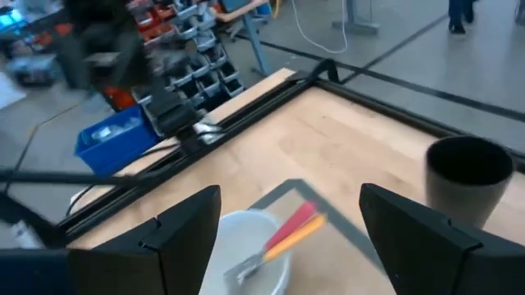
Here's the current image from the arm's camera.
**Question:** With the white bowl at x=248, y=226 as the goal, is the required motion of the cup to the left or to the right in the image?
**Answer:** left

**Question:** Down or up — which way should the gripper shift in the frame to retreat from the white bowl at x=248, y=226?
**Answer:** up

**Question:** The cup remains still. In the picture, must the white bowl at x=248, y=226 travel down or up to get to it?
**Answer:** up

